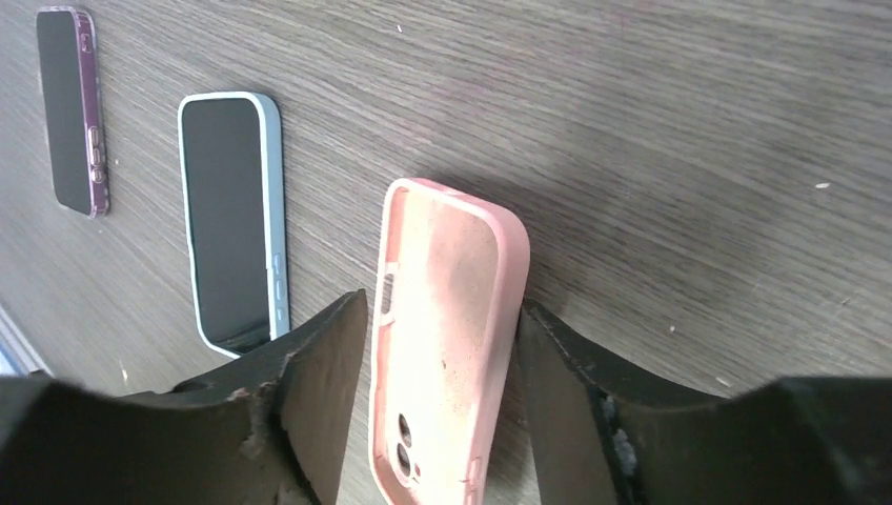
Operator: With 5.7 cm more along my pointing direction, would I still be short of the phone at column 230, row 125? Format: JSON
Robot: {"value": true}
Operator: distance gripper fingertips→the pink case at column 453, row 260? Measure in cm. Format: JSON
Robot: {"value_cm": 2.3}
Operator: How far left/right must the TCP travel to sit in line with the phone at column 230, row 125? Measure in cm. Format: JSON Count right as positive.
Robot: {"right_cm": -11.2}
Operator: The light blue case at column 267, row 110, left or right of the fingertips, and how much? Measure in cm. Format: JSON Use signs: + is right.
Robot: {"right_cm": -8.7}
